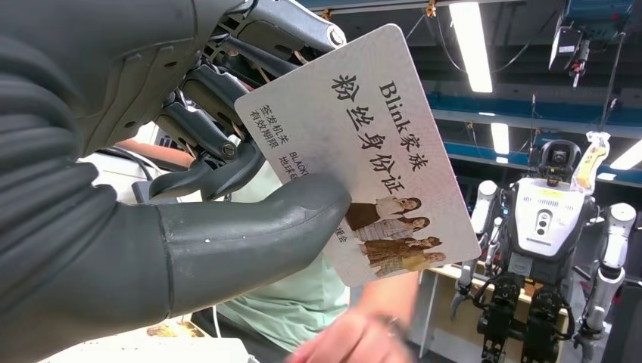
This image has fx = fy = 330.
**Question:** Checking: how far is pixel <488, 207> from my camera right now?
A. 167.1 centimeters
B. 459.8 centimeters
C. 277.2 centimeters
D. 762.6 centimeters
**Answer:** A.

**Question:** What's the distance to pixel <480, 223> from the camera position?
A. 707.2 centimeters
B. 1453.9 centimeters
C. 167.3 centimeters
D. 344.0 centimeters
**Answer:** C.

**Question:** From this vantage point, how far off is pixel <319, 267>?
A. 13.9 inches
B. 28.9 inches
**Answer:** B.

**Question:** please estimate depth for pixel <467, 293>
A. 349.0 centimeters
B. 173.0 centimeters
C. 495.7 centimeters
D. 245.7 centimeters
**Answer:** B.

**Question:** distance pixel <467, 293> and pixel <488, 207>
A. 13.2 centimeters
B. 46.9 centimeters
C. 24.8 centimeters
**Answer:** B.

